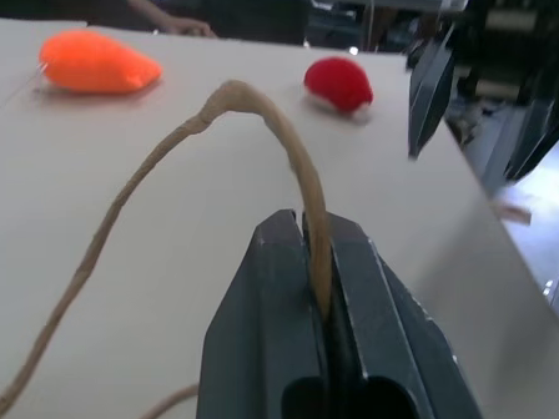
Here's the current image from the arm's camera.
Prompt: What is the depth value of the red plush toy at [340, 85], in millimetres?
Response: 478 millimetres.

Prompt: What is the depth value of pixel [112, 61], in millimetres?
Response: 468 millimetres.

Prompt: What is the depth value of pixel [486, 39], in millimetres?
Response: 234 millimetres.

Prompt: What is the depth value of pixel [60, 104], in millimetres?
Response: 488 millimetres.

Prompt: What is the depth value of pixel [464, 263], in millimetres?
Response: 336 millimetres.

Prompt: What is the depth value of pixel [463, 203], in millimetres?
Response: 394 millimetres.

